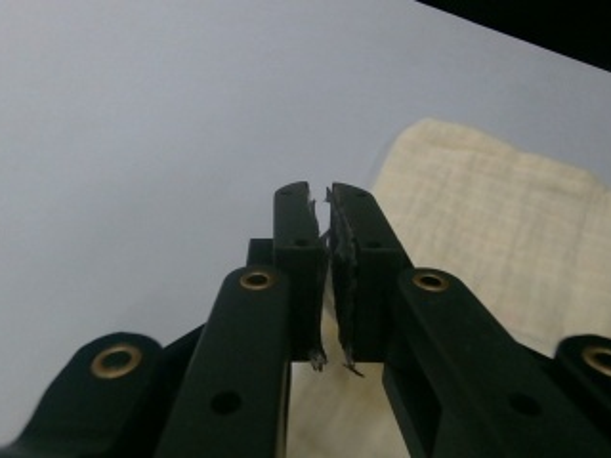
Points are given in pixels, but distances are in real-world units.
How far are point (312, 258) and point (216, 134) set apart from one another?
0.463 ft

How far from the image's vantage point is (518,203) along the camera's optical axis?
19.5cm

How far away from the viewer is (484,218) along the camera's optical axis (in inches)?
7.39

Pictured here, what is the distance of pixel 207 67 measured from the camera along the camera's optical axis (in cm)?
23.6

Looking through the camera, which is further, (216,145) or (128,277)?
(216,145)

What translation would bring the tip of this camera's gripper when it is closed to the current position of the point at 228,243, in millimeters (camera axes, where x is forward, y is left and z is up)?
(56, 38, -4)

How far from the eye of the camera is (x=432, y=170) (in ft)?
0.664

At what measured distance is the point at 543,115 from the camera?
23.6cm

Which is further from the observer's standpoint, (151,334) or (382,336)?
(151,334)

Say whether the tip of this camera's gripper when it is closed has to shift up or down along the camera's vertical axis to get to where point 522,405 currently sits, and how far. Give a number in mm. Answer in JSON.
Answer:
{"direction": "down", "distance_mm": 20}

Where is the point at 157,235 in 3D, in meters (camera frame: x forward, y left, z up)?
(0.167, 0.061, -0.003)

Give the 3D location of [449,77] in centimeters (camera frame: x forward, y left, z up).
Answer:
(25.0, -8.6, 9.1)

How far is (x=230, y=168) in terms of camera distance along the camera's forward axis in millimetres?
191

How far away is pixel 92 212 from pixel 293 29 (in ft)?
0.573

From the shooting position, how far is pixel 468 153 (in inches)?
8.33

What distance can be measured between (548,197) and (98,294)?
0.202 m

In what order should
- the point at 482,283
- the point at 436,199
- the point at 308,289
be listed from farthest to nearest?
the point at 436,199 > the point at 482,283 > the point at 308,289

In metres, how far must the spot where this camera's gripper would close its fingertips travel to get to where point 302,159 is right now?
0.094

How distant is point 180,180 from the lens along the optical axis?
185 millimetres

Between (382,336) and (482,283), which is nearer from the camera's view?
(382,336)

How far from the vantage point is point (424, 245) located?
0.177 m

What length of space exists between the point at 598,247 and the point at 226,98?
0.627 feet

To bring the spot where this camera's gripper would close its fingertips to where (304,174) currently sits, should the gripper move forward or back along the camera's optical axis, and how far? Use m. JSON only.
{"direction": "forward", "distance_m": 0.081}

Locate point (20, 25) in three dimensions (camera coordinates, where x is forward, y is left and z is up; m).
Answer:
(0.249, 0.177, 0.126)

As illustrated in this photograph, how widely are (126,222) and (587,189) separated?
0.700 ft

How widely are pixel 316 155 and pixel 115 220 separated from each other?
95 mm

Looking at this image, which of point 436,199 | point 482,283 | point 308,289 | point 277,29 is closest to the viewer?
point 308,289
